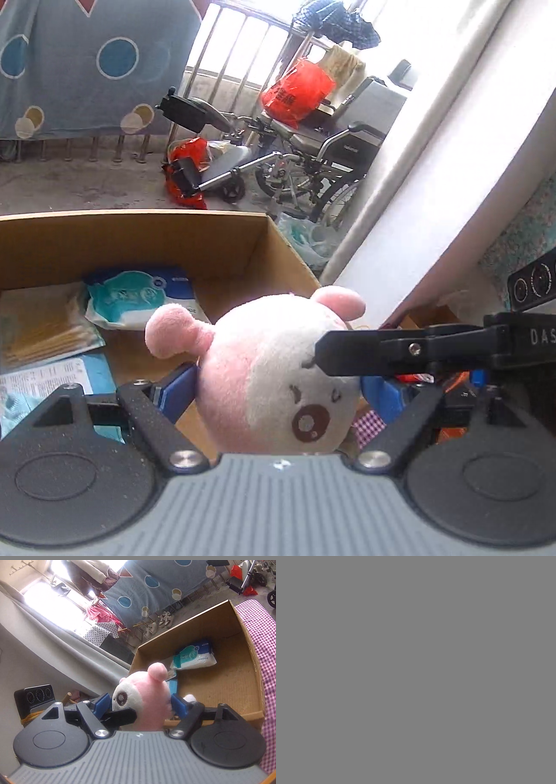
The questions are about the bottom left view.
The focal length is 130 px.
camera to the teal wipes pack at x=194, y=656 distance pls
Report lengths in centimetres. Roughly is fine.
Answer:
It's 35 cm away.
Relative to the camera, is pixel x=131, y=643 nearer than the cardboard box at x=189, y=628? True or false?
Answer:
false
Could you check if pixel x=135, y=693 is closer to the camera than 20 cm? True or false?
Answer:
true
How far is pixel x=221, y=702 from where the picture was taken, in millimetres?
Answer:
About 254 mm.
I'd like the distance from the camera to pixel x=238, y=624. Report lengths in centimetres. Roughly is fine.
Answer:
I'd say 28 cm.
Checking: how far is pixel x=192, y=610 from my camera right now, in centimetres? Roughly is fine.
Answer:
I'd say 152 cm.
